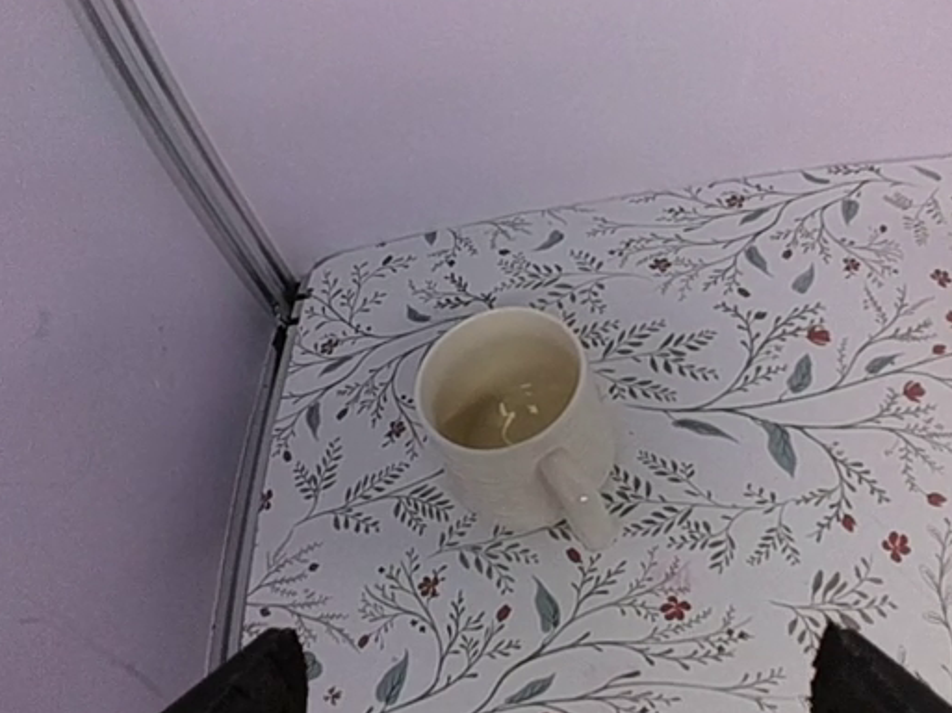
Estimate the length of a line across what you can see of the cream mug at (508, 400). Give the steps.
Actual size: about 11.8 cm
Endpoints: (473, 318), (559, 518)
Apparent size = sqrt((559 - 473)^2 + (518 - 318)^2) = 218 px
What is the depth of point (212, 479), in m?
0.429
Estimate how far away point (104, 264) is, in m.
0.344
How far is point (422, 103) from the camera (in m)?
0.434
